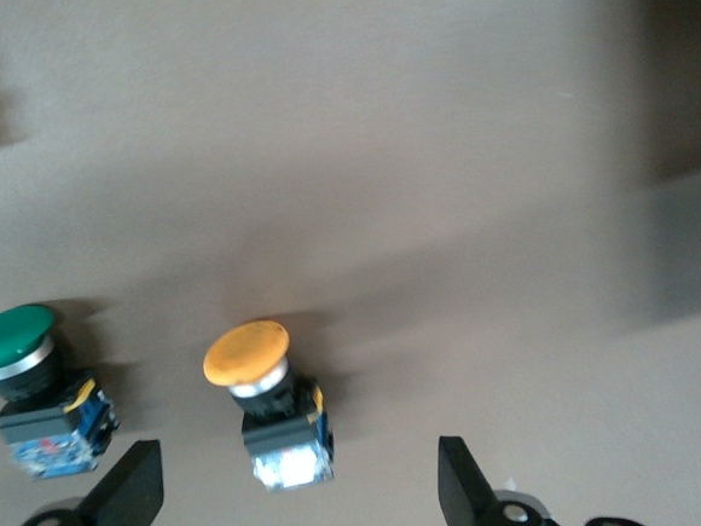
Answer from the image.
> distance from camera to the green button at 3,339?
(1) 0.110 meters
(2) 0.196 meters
2
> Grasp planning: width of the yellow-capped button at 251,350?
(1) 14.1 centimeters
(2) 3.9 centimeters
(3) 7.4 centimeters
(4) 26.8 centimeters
2
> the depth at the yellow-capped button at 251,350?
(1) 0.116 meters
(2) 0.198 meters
2
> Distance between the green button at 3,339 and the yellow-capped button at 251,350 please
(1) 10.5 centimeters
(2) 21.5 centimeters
1
